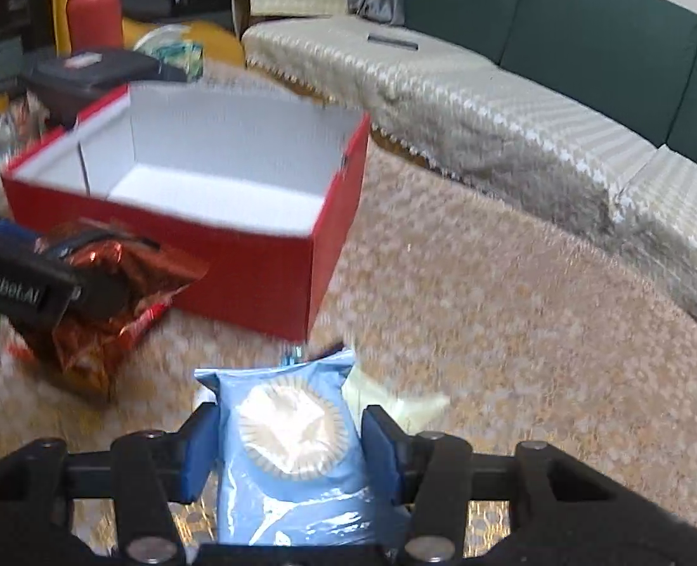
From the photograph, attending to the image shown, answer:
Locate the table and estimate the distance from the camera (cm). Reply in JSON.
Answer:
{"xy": [526, 355], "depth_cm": 38.4}

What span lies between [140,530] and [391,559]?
0.117 feet

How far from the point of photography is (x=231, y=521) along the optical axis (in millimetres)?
112

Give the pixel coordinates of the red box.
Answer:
(202, 247)

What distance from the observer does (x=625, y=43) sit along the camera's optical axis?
45.90 inches

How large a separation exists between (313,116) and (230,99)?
91mm

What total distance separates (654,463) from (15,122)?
0.708 m

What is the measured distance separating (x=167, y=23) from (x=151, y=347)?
195.8cm

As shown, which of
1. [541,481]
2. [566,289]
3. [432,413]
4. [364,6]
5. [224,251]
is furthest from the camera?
[364,6]

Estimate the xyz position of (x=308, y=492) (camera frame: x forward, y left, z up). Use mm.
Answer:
(121, 10, -58)

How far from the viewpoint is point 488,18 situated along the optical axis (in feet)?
4.710

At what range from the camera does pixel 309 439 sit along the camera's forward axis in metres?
0.131

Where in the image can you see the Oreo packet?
(87, 350)

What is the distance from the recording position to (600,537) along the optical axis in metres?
0.055

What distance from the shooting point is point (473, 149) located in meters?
1.058

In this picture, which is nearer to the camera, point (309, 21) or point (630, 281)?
point (630, 281)

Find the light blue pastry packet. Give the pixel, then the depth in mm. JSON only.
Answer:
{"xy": [294, 456], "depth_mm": 127}

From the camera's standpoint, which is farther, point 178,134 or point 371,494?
point 178,134

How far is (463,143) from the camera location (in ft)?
3.505

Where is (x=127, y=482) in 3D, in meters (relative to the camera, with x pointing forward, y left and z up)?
(0.069, 0.037, -0.034)

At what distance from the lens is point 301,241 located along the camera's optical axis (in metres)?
0.287
